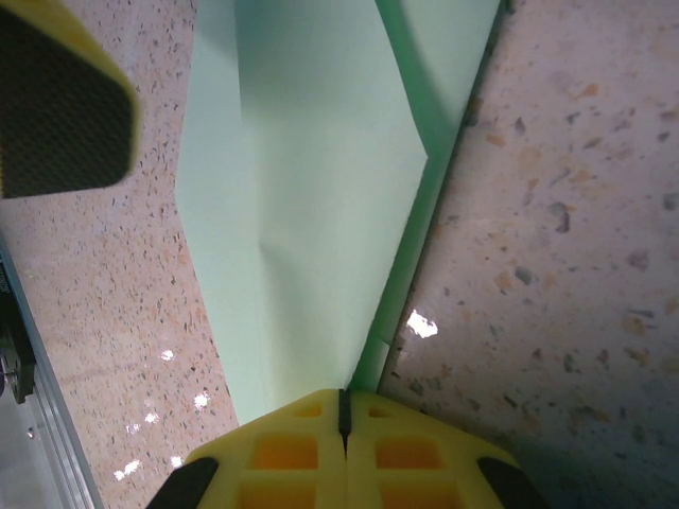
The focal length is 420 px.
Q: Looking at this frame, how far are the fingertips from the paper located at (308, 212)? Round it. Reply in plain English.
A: From the fingertips, the distance to the paper located at (308, 212) comes to 2 inches.
